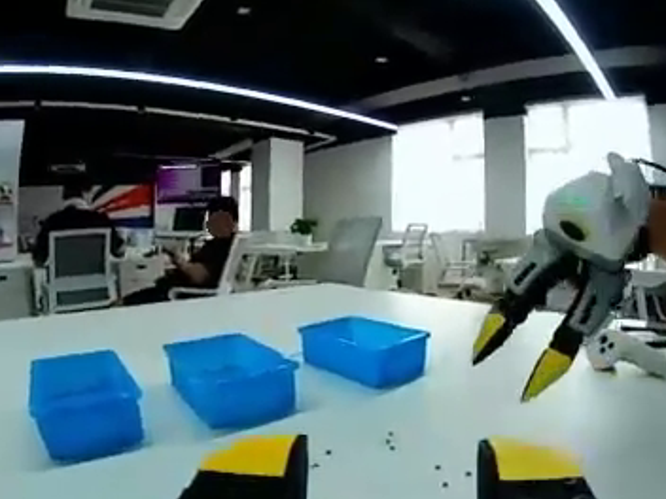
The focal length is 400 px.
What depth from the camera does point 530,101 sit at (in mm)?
4187

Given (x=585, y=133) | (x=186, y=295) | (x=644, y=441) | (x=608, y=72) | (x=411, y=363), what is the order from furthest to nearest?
(x=585, y=133)
(x=608, y=72)
(x=186, y=295)
(x=411, y=363)
(x=644, y=441)

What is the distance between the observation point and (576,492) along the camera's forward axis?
0.204ft

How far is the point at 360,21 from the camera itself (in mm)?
2949

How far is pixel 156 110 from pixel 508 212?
4.597 meters

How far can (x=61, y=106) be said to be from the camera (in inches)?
153.53

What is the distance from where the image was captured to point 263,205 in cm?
562.4

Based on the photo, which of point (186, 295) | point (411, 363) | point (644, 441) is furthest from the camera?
point (186, 295)

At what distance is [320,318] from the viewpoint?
0.906 m

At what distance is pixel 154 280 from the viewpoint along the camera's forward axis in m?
2.875

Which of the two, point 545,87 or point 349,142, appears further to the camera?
point 349,142

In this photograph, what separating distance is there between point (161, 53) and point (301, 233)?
8.324ft

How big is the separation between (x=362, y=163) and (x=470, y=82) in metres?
2.039

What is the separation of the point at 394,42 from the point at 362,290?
2.914 m

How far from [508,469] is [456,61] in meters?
4.276

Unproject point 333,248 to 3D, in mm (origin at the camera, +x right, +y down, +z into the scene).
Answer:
(5, -4, 2000)

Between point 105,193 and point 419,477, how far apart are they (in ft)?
19.155

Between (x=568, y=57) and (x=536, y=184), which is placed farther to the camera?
(x=536, y=184)

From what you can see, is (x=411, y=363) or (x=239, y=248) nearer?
(x=411, y=363)

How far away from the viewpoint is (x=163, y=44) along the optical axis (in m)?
2.983

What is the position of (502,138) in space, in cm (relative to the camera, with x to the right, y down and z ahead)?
(205.9, -138.6, 450.1)

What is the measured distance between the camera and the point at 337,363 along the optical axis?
1.768 ft

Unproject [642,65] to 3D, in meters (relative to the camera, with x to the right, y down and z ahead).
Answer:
(2.936, -1.860, 2.730)
